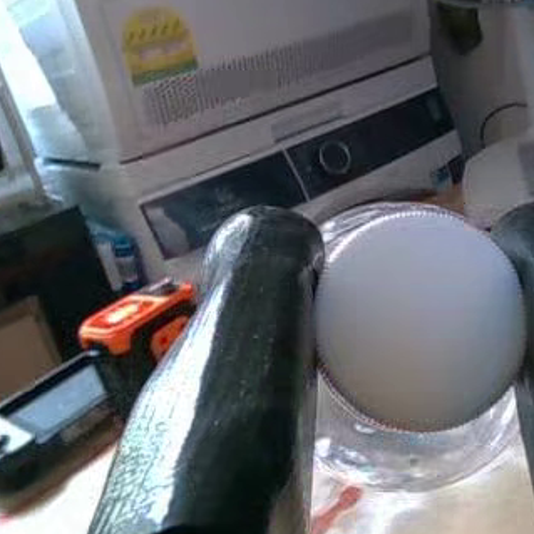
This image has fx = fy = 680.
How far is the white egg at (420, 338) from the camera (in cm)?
9.0
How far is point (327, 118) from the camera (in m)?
1.019
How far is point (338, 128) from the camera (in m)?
1.027
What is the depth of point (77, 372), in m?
0.589
